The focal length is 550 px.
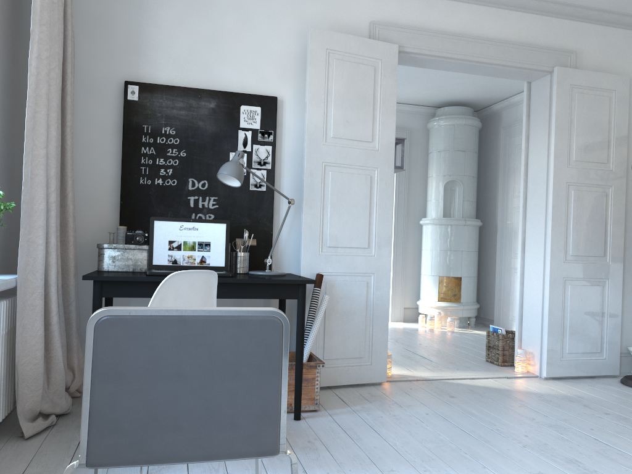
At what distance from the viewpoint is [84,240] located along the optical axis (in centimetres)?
334

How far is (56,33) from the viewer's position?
267 cm

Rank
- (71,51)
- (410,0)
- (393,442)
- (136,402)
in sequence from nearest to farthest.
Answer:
1. (136,402)
2. (393,442)
3. (71,51)
4. (410,0)

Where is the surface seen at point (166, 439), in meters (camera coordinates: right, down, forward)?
(-0.33, 0.43, 1.21)

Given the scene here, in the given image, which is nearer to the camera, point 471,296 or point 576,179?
point 576,179

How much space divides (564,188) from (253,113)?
238cm

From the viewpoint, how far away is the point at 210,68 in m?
3.52

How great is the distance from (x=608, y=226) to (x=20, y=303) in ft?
13.2

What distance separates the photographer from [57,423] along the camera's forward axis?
108 inches

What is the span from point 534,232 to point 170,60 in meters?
2.96

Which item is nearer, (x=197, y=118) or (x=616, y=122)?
(x=197, y=118)

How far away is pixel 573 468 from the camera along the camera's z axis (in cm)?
241

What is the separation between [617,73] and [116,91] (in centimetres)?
376

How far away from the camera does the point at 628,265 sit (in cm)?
437

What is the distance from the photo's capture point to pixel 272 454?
130 centimetres

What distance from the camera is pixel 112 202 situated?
338cm

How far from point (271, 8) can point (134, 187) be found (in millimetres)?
1488

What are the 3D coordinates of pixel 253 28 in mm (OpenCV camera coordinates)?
(-411, -1433, 3592)

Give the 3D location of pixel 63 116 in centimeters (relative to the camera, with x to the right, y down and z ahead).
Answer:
(-139, -72, 302)

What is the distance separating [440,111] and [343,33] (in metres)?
3.45

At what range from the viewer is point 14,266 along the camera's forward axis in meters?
3.07

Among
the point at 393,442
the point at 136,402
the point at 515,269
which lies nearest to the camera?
the point at 136,402

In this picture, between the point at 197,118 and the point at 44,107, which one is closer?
the point at 44,107
